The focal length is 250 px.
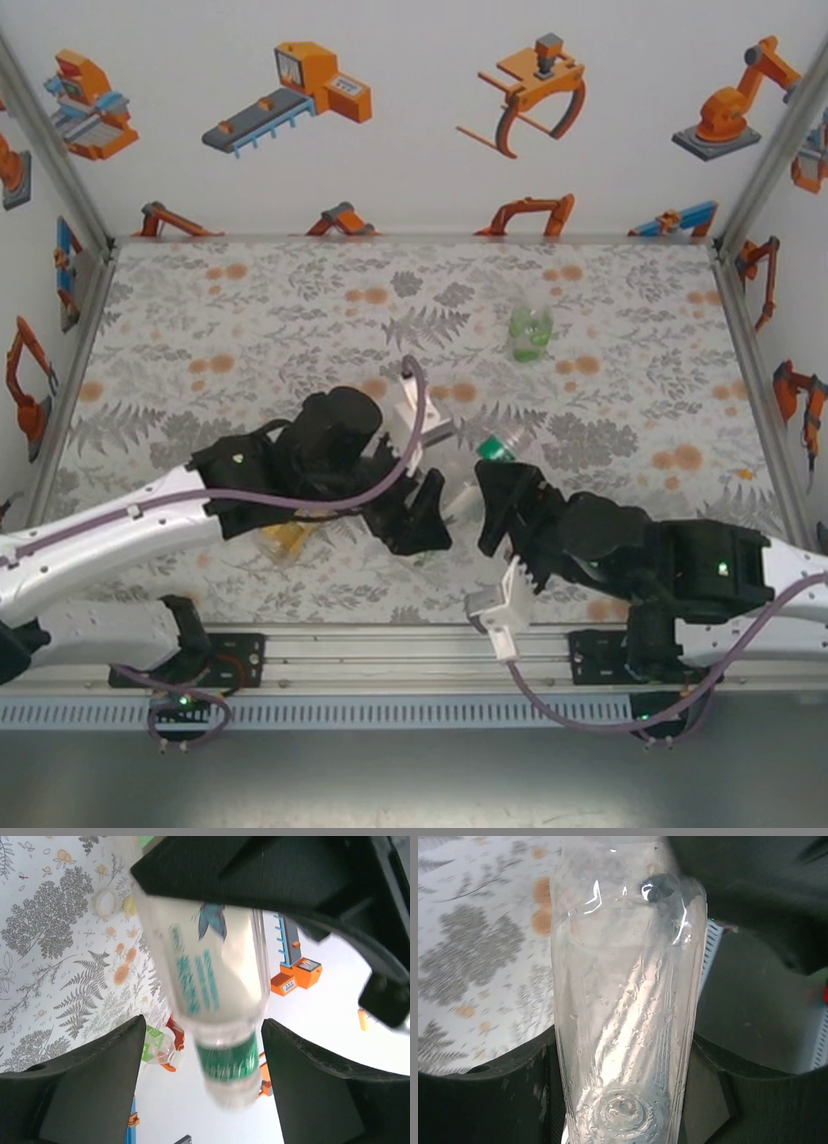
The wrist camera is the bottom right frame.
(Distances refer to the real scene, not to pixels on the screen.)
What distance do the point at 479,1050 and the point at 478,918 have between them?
15.5cm

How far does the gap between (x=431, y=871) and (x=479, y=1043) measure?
200 mm

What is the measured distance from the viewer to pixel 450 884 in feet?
0.934

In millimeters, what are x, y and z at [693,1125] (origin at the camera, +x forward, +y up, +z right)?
(94, -51, 27)

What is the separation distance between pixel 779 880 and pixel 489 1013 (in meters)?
0.307

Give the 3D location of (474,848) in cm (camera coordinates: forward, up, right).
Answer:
(29.6, 16.9, -17.4)

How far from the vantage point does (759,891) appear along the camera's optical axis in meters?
0.069

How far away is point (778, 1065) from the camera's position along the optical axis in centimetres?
48.7

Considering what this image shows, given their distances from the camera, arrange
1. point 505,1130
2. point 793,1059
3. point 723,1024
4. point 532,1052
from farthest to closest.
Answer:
point 793,1059 → point 723,1024 → point 532,1052 → point 505,1130

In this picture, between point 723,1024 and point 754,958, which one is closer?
point 723,1024

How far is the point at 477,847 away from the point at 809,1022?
2.205 ft

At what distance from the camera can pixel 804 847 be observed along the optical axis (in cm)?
6.3

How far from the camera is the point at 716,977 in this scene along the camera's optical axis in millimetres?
440

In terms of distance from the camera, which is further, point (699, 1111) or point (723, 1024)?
point (723, 1024)

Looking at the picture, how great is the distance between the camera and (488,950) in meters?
0.297

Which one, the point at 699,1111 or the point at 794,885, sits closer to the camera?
the point at 794,885

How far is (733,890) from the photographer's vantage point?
71 mm

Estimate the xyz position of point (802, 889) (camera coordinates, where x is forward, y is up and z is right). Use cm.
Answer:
(6.6, 2.7, 4.9)

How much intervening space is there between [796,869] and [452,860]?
0.347 metres

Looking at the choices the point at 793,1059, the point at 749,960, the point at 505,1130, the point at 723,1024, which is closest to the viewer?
the point at 505,1130

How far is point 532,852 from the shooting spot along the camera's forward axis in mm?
323

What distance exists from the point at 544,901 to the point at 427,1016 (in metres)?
0.191

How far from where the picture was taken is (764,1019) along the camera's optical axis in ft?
1.578
